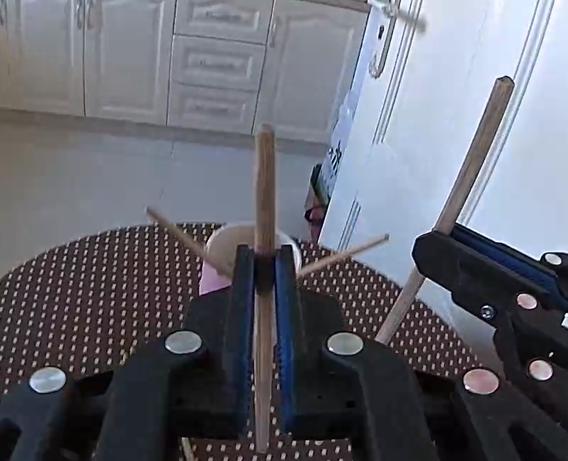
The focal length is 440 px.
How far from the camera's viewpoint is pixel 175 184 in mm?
1675

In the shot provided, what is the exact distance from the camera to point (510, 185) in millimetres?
522

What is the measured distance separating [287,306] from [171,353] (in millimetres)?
28

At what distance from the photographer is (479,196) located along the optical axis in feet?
1.916

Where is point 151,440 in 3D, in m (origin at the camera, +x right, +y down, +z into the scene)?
(-0.019, 0.033, 0.059)

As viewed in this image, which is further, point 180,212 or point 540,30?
point 180,212

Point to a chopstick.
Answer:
(263, 209)

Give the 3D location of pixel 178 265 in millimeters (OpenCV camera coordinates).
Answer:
(-115, 40, 470)

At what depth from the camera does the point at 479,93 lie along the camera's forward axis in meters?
0.554

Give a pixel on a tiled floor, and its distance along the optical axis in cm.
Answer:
(35, 180), 150.3 cm

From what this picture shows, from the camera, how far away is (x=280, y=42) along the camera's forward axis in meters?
1.681

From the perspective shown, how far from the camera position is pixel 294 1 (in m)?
1.566

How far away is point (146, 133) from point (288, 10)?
0.847 m

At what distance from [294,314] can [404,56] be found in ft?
2.512

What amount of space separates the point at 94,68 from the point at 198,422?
1.930 m

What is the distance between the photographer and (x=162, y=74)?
172.7cm

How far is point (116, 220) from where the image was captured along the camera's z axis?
1455 mm

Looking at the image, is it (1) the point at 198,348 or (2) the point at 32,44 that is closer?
(1) the point at 198,348

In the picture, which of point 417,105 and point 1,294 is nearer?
point 1,294
